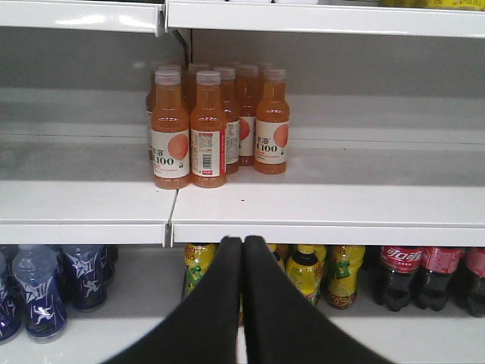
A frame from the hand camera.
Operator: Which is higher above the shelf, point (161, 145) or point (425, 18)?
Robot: Point (425, 18)
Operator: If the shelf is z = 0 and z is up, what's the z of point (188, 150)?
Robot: 6.6 centimetres
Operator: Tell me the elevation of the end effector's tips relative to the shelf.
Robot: 22.8 centimetres
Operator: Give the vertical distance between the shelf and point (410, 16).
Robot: 29.5 centimetres
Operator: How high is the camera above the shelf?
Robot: 30.5 centimetres
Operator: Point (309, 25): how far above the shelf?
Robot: 28.0 centimetres
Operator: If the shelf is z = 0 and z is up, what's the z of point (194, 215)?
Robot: 0.0 centimetres
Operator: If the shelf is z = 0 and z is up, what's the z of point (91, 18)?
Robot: 27.9 centimetres
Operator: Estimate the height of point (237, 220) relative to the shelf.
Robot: 0.0 centimetres
